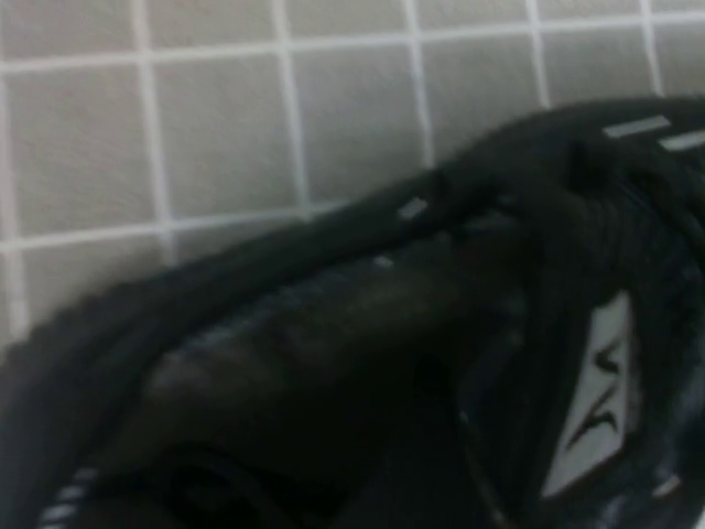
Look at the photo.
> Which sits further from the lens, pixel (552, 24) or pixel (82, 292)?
pixel (552, 24)
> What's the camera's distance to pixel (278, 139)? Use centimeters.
19.0
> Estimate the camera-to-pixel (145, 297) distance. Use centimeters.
17.7
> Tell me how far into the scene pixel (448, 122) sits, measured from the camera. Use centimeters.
20.1
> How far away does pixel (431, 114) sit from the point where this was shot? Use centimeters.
20.0
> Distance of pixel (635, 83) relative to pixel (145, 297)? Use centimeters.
16.4
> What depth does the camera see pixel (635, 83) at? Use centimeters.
21.3
